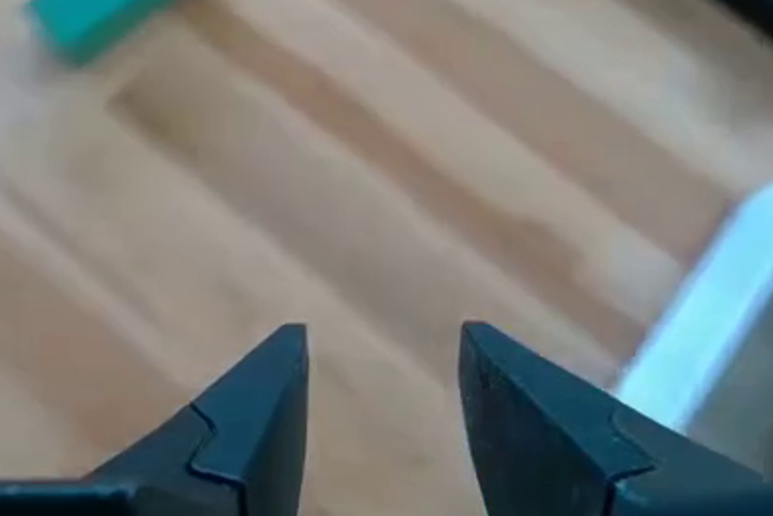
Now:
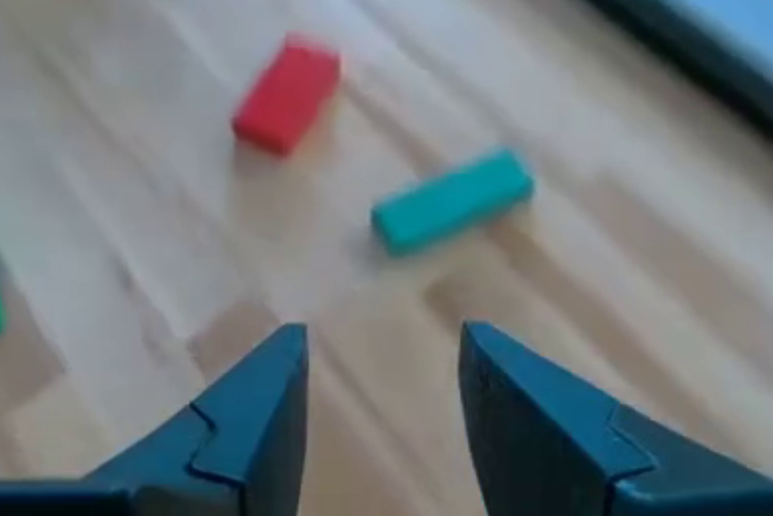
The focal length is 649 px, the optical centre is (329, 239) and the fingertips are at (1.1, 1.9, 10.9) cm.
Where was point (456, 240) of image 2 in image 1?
[141, 26]
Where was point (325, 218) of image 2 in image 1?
out of view
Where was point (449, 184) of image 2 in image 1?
out of view
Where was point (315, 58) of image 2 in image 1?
out of view
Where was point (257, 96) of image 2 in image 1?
out of view
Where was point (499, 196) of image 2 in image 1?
out of view
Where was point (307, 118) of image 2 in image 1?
out of view
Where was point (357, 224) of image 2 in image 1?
[17, 28]
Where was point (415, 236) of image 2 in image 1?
[89, 29]
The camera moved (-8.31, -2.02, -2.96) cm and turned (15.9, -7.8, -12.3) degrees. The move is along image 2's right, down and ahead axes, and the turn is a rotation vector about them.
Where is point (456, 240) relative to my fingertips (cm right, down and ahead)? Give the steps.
In image 1: (141, 26)
Lens distortion: small
Corrected for the turn = (141, 26) rotated by (-15.9, 7.8, 12.3) degrees = (268, 192)
Shift in x = 268 - 456 = -188 px
Pixels from centre = 268 - 329 = -61 px
Depth = (focal length * move right - pixels from centre * move ahead) / shift = (649 * (-8.31) - (-61) * (-2.96)) / (-188) = (-5393.19 - 180.56) / (-188) = -5573.75 / (-188) = 29.6 cm
Right of the camera = (x - centre x) * depth / focal length = (456 - 329) * 29.6 / 649 = 5.8 cm
Down from the camera = (y - centre y) * depth / focal length = (240 - 239) * 29.6 / 649 = 0.0 cm
From the fingertips = (right, down, depth) - fingertips = (5.8, 0.0, 29.6) - (1.1, 1.9, 10.9) = (4.7, -1.9, 18.7) cm
If I closed now, would that point be between the fingertips? no
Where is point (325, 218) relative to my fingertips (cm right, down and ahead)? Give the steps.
In image 1: out of view, so can't triangulate
Estimated depth ~ 30.3 cm
Right of the camera = (x - centre x) * depth / focal length = (325 - 329) * 30.3 / 649 = -0.2 cm
Down from the camera = (y - centre y) * depth / focal length = (218 - 239) * 30.3 / 649 = -1.0 cm
From the fingertips = (right, down, depth) - fingertips = (-0.2, -1.0, 30.3) - (1.1, 1.9, 10.9) = (-1.3, -2.9, 19.4) cm
If I closed now, would that point be between the fingertips? no
